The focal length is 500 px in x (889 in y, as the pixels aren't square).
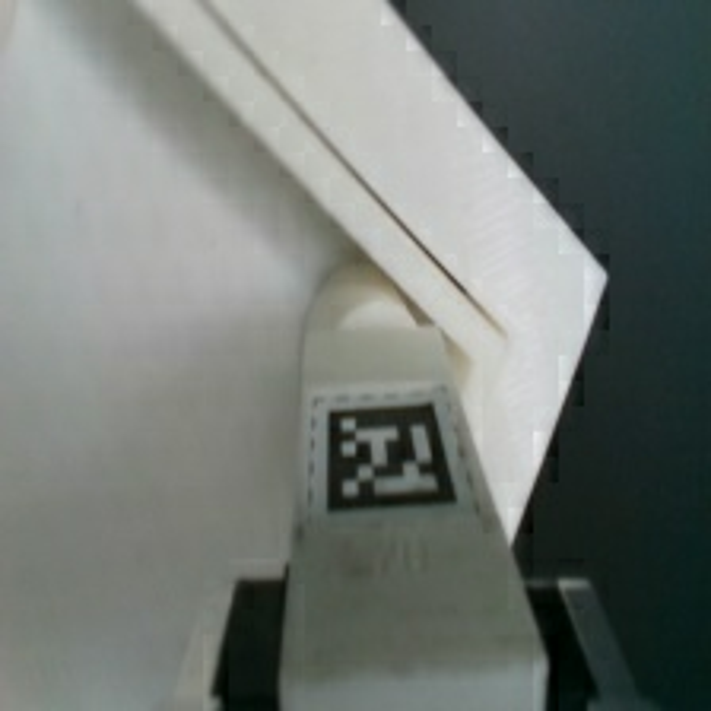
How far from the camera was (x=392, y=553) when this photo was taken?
0.229 feet

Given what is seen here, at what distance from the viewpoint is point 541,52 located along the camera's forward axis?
0.147 metres

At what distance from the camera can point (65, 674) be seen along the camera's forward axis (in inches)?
5.96

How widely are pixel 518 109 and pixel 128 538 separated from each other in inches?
5.31

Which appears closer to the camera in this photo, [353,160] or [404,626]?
[404,626]

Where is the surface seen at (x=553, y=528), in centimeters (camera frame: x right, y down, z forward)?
(6.7, 3.5, 17.5)

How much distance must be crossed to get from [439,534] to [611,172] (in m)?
0.117

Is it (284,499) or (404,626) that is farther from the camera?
(284,499)

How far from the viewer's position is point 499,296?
125mm

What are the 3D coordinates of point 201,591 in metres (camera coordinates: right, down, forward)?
(-0.049, 0.042, 0.155)

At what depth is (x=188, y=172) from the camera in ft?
0.438

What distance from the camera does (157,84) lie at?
129mm

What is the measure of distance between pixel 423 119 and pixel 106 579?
0.117m

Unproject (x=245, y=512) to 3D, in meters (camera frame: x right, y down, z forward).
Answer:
(-0.035, 0.028, 0.153)

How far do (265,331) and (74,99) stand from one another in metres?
0.058

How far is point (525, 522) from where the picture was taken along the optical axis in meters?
0.172

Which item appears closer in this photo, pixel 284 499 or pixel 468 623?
pixel 468 623

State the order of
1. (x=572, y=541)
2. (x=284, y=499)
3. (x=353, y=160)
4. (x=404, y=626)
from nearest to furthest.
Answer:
1. (x=404, y=626)
2. (x=353, y=160)
3. (x=284, y=499)
4. (x=572, y=541)

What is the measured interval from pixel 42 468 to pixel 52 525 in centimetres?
1.0

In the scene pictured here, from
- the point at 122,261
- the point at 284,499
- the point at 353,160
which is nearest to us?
the point at 353,160

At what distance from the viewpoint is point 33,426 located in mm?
138

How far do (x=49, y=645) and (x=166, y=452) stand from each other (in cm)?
4.9

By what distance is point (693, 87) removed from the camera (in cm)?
15.7
